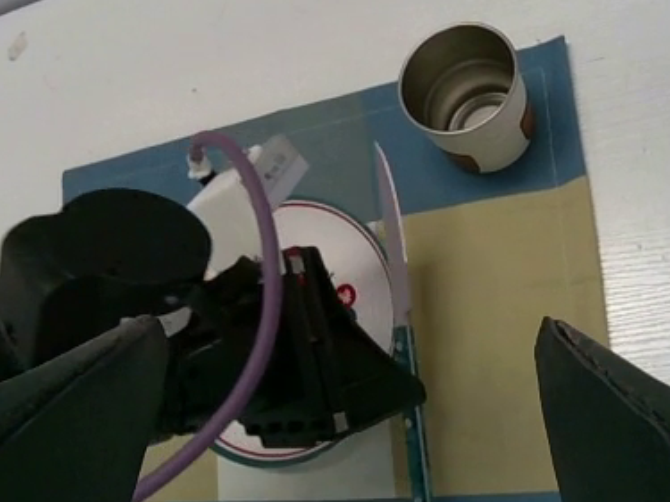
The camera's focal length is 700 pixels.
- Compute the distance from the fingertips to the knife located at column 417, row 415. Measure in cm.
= 29.6
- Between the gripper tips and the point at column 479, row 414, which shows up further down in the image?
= the point at column 479, row 414
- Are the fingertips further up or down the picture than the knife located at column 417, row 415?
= up
